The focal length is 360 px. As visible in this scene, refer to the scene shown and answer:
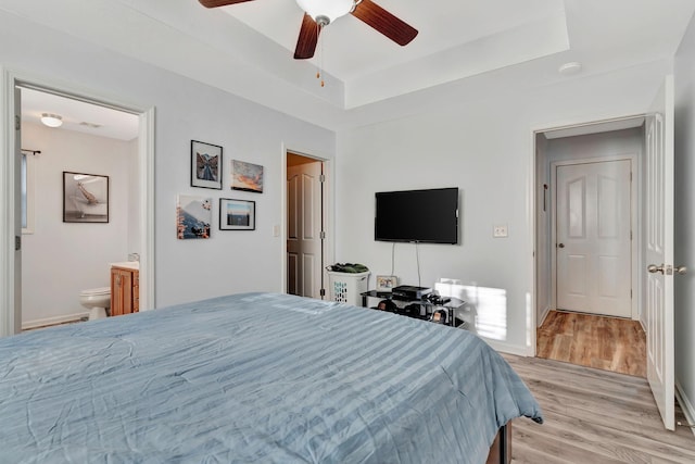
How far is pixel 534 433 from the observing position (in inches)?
80.4

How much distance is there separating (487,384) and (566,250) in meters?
4.36

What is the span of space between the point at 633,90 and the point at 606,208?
221 centimetres

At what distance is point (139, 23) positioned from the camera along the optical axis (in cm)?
220

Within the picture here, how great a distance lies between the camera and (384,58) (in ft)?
10.6

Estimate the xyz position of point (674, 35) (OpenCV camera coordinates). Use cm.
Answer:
(214, -128, 233)

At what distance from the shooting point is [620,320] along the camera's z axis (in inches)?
174

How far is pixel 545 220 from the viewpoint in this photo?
4734 millimetres

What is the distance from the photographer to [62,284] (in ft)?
14.6

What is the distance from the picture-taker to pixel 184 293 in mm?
2887

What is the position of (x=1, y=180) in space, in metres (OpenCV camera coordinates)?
(-1.98, -0.29, 2.04)

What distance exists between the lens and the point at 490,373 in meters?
1.35

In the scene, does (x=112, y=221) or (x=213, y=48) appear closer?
(x=213, y=48)

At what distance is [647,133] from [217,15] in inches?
128

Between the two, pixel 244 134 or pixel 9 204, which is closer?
pixel 9 204

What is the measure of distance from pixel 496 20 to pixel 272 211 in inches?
100

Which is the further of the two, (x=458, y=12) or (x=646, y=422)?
(x=458, y=12)

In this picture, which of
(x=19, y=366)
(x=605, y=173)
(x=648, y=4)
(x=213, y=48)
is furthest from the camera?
(x=605, y=173)

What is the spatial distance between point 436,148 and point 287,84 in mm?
1665

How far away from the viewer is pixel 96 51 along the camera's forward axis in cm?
240

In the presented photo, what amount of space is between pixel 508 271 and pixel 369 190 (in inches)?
70.1

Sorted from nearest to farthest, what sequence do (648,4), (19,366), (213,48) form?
(19,366), (648,4), (213,48)

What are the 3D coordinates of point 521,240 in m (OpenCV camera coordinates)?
(1.60, 0.08, 3.27)
